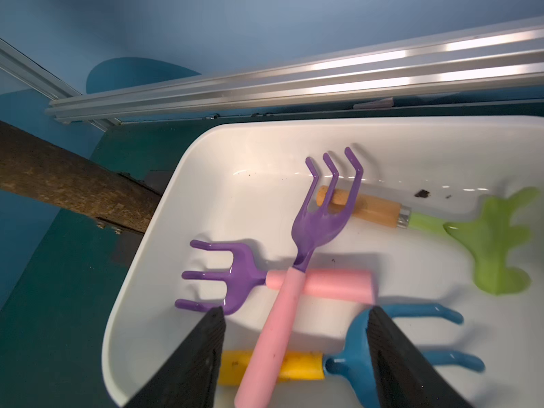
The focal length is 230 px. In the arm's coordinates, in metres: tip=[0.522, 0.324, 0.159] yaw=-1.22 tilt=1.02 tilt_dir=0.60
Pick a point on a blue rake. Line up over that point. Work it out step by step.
Blue rake: pixel (346, 358)
Going straight down, the gripper lands at: (344, 335)
Offset right in the picture ~ 0.002 m
Offset up in the picture ~ -0.016 m
Picture right, in the arm's axes = (cos(yaw), sin(yaw)) = (cos(-1.22), sin(-1.22)) = (0.344, -0.939)
Picture up, in the arm's axes = (-sin(yaw), cos(yaw)) = (0.939, 0.344)
Move = offset right * picture right + offset up * picture up = 0.002 * (0.344, -0.939) + (-0.016) * (0.939, 0.344) = (-0.014, -0.007) m
New position = tip + move = (0.522, 0.324) + (-0.014, -0.007) = (0.508, 0.317) m
Distance to move = sqrt((-0.014)**2 + (-0.007)**2) = 0.016 m
Already lined up (within 0.02 m)? 0.016 < 0.02, so yes
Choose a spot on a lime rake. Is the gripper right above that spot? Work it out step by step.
Lime rake: pixel (494, 244)
Going straight down, the gripper lands at: (344, 335)
Offset right in the picture ~ 0.127 m
Offset up in the picture ~ 0.060 m
Picture right, in the arm's axes = (cos(yaw), sin(yaw)) = (cos(-1.22), sin(-1.22)) = (0.344, -0.939)
Picture up, in the arm's axes = (-sin(yaw), cos(yaw)) = (0.939, 0.344)
Move = offset right * picture right + offset up * picture up = 0.127 * (0.344, -0.939) + 0.060 * (0.939, 0.344) = (0.100, -0.099) m
New position = tip + move = (0.522, 0.324) + (0.100, -0.099) = (0.622, 0.225) m
Distance to move = sqrt(0.100**2 + (-0.099)**2) = 0.141 m
Lined up (within 0.02 m)? 0.141 >= 0.02, so no
